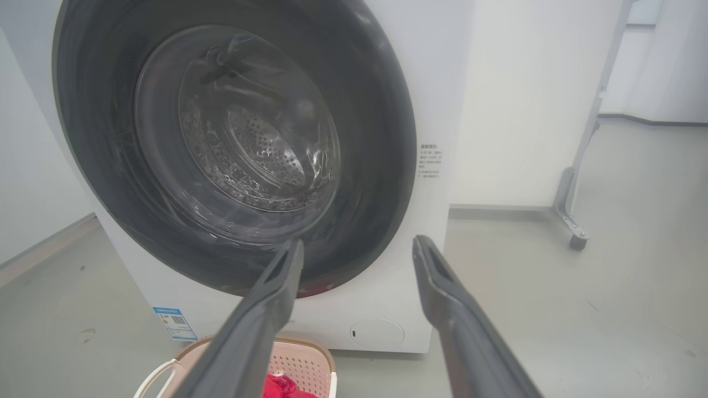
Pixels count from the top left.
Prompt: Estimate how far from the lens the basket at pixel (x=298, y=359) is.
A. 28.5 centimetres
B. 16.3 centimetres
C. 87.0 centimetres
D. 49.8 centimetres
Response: D. 49.8 centimetres

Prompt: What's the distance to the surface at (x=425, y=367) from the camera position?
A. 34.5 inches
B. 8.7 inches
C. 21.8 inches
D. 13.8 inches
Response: C. 21.8 inches

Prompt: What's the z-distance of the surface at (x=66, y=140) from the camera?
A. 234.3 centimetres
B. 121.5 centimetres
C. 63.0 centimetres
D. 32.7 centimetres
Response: D. 32.7 centimetres

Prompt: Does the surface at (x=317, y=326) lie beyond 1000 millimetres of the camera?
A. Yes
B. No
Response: B. No

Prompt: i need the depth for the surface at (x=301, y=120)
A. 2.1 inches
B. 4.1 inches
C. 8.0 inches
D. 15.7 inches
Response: D. 15.7 inches

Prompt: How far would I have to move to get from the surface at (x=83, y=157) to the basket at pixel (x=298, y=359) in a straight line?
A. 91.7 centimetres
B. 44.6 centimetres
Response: B. 44.6 centimetres

